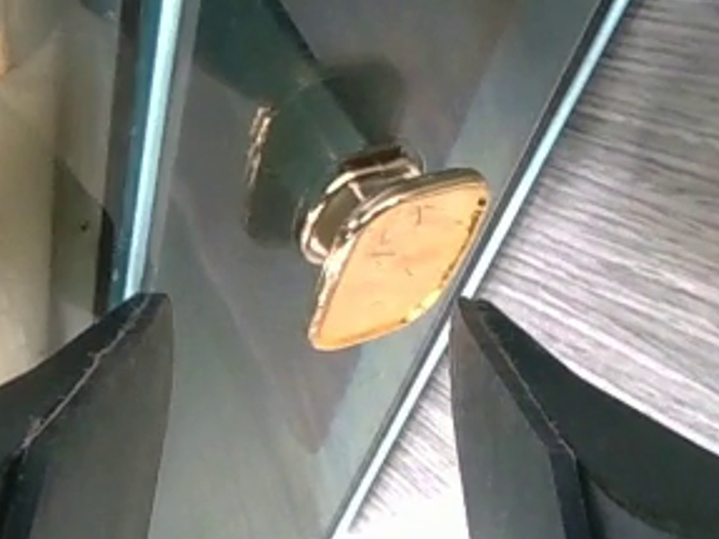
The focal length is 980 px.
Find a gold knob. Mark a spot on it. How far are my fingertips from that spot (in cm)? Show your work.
Where the fingertips would meet: pixel (303, 316), depth: about 14.9 cm
Gold knob: pixel (387, 234), depth: about 14.4 cm
Forward = object depth - fingertip depth = 14.4 - 14.9 = -0.5 cm
Right of the fingertips: about 1.2 cm
Down from the fingertips: about -1.3 cm
Straight-line distance = sqrt(forward^2 + right^2 + down^2) = sqrt((-0.5)^2 + 1.2^2 + (-1.3)^2) = 1.8 cm
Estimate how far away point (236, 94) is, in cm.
13.1
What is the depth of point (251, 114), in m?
0.14
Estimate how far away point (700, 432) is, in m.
0.16
